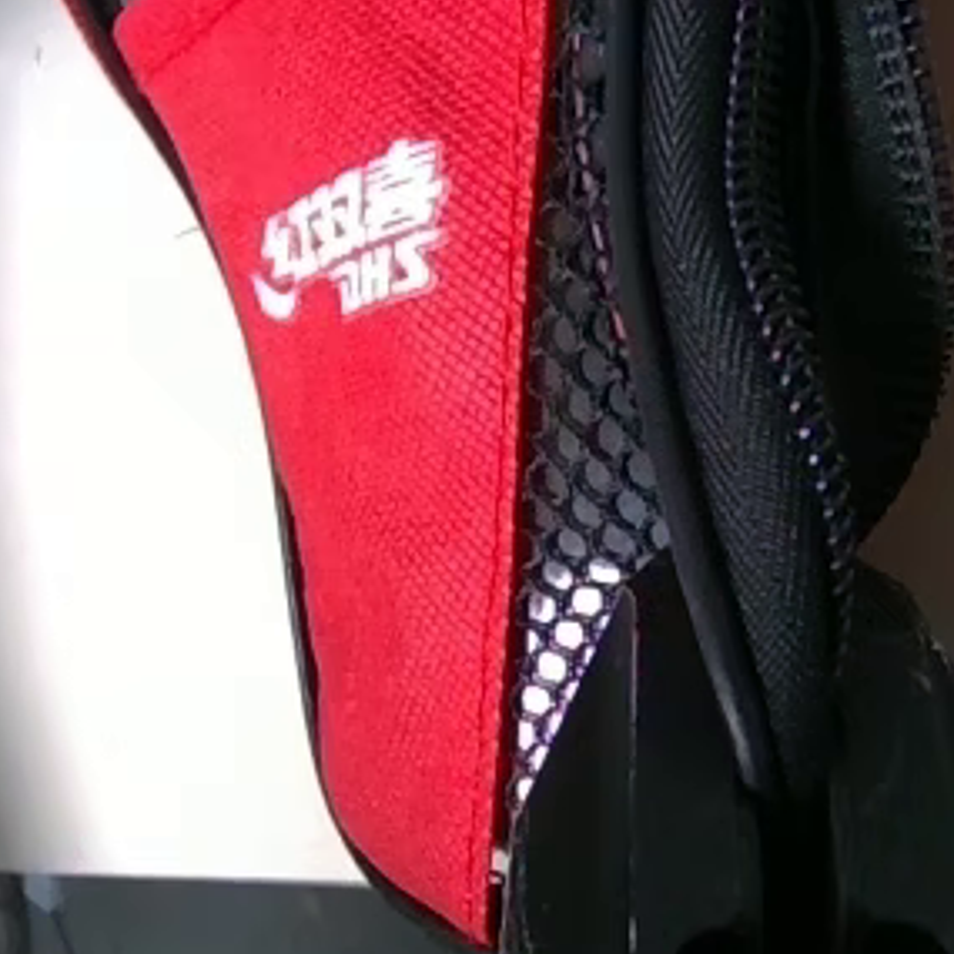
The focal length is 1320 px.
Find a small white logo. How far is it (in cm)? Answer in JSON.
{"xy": [363, 232], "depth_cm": 12.7}
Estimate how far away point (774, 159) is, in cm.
9.3
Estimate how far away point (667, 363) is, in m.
0.094
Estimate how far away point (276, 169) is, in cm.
13.6
